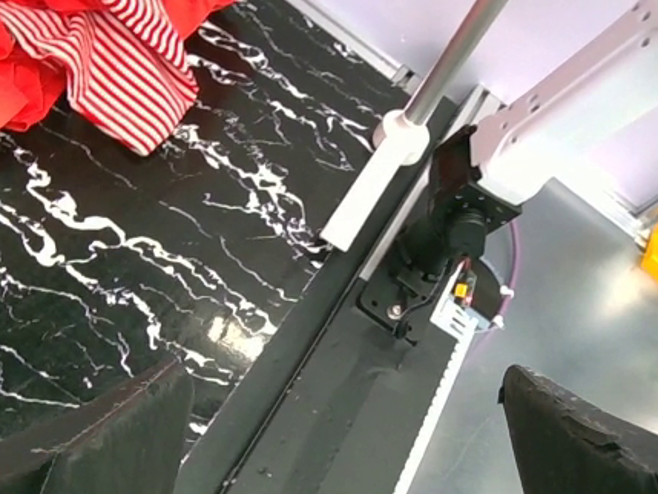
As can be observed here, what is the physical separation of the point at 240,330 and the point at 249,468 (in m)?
0.115

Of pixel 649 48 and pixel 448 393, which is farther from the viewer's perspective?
pixel 448 393

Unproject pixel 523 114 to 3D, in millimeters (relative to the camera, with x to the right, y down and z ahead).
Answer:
(147, -100, 453)

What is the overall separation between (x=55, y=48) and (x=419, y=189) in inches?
14.72

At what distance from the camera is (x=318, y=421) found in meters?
0.487

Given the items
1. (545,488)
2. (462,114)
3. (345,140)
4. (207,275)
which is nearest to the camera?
(545,488)

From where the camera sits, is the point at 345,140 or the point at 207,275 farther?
the point at 345,140

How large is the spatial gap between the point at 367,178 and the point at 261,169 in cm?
10.7

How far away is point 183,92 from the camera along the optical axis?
1.944 feet

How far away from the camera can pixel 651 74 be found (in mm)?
378

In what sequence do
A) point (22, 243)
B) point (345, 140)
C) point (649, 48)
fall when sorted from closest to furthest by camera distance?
point (649, 48)
point (22, 243)
point (345, 140)

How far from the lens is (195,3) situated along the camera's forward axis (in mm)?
613

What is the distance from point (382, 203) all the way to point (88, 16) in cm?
32.1

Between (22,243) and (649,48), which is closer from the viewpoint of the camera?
(649,48)

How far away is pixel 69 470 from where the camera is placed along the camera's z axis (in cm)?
8.5

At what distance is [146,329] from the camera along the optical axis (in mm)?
475

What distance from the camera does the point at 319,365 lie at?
1.688ft

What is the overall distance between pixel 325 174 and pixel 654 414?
451 millimetres

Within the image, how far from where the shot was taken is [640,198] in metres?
0.805

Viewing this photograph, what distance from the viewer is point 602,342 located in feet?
2.171

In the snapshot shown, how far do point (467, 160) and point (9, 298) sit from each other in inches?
14.52

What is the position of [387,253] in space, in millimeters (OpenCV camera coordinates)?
(58, 7, 597)

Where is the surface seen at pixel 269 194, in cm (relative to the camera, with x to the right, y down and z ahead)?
(-5.7, -5.0, 59.0)
